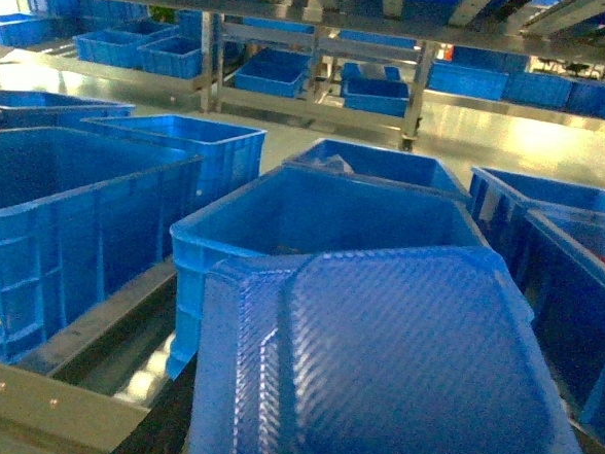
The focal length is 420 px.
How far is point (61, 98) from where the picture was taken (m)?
It's roughly 1.319 metres from the lens.
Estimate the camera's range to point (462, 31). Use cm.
I'd say 95.3 centimetres.
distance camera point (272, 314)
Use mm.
That's 78 millimetres.
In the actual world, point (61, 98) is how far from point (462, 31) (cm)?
Approximately 119.1 centimetres.
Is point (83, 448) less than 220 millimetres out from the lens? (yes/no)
no
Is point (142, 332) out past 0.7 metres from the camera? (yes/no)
no
